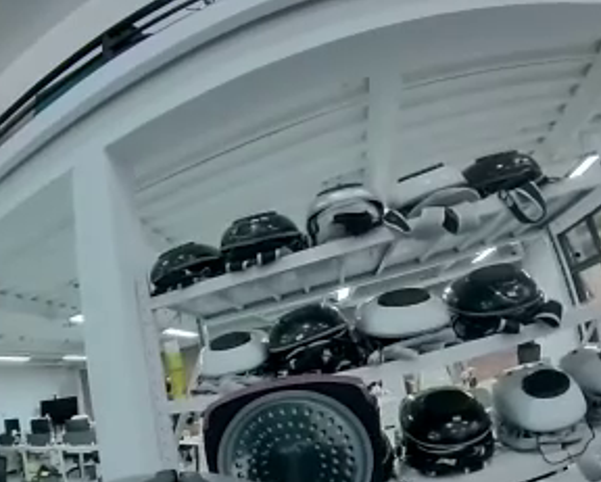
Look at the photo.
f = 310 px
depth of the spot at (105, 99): 137 cm
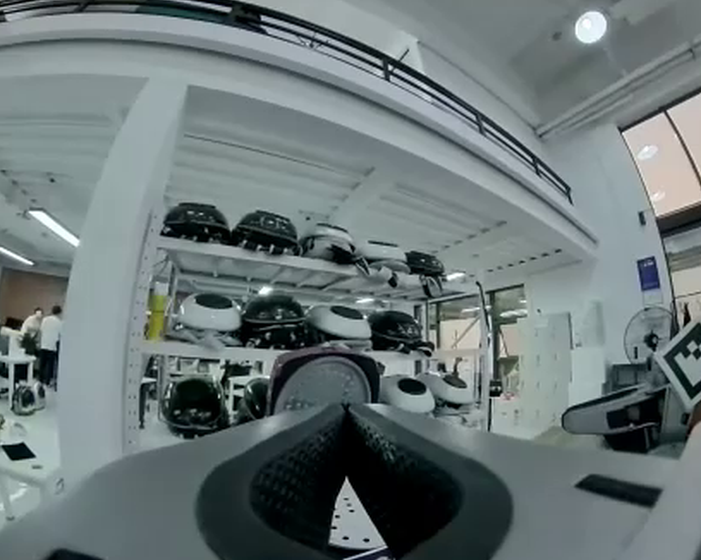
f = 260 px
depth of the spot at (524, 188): 227 cm
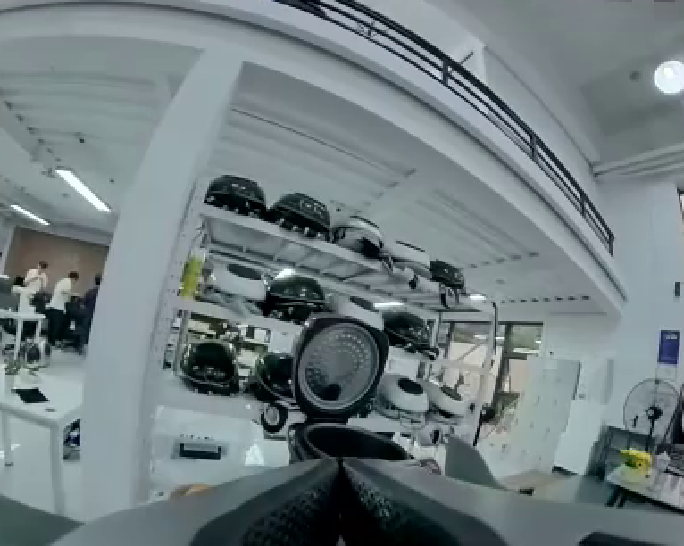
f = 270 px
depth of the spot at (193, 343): 130 cm
